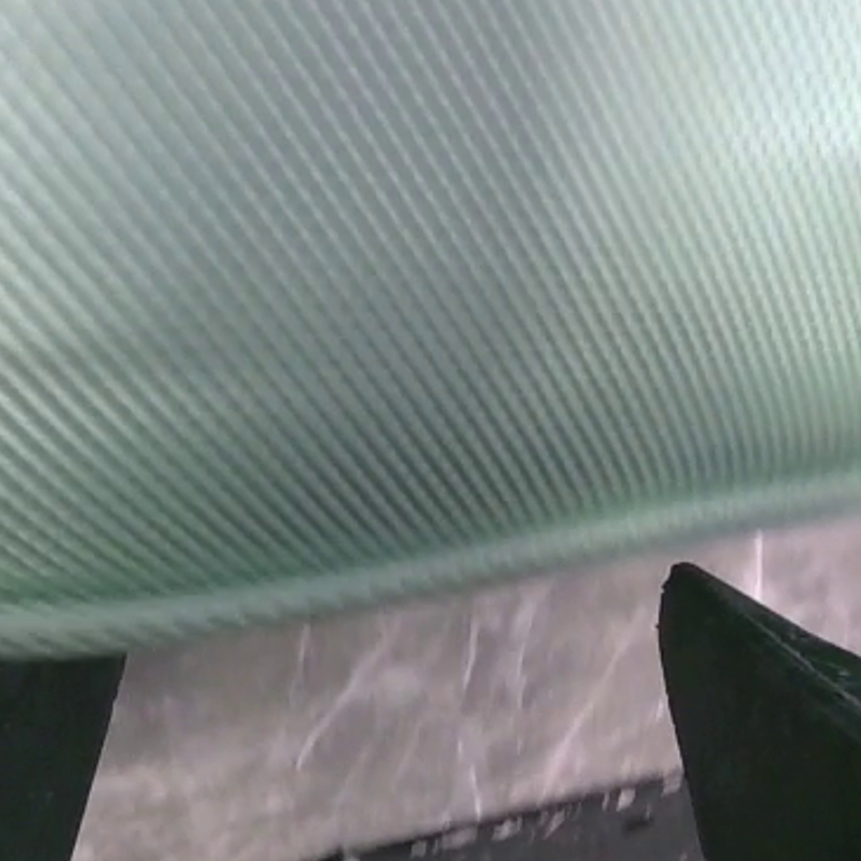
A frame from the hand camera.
Input: How much space is there between your fingertips and the green fabric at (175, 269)? Answer in a sentence.
Output: Measured at the fingertips, my distance to the green fabric is 77 millimetres.
